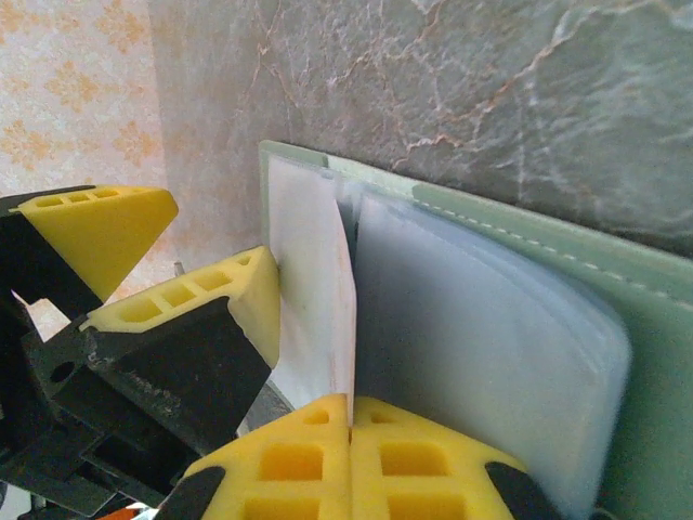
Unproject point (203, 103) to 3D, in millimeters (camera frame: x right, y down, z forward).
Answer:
(-98, -101, 279)

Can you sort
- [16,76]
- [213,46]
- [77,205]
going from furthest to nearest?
[16,76] > [213,46] > [77,205]

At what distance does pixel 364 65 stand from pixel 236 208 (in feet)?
0.499

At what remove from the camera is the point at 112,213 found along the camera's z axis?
197 millimetres

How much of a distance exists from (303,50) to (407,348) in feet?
0.307

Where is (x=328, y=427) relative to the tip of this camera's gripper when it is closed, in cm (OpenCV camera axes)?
(-0.4, -0.4, -1.7)

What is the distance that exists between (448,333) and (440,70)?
4.9 cm

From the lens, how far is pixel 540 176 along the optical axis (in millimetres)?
61

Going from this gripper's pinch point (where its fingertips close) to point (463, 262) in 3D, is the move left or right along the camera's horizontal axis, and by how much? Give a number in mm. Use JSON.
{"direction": "right", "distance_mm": 20}

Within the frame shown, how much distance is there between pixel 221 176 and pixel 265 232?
4.01 inches

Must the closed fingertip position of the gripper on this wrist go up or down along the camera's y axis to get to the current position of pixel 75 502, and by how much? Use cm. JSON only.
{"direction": "down", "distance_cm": 4.0}

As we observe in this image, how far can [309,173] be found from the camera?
0.129 meters

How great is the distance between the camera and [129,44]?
0.526 metres

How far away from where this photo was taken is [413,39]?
0.271 ft

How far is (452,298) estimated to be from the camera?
0.261 feet

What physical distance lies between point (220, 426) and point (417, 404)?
0.072m

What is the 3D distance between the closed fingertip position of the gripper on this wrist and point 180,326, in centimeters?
5.3

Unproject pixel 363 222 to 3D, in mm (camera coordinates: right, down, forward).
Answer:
(3, -8, 105)

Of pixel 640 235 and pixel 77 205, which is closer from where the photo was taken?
pixel 640 235

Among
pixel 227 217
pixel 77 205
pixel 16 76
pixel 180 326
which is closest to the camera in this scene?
pixel 180 326

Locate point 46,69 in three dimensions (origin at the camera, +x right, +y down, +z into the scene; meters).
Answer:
(-0.362, -0.222, 0.498)

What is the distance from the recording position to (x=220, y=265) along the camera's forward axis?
142mm

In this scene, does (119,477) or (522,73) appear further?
(119,477)

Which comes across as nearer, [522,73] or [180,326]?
[522,73]

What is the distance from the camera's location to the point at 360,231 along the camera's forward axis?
106 mm

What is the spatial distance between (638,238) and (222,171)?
0.236 meters

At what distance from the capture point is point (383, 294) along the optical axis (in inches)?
3.95
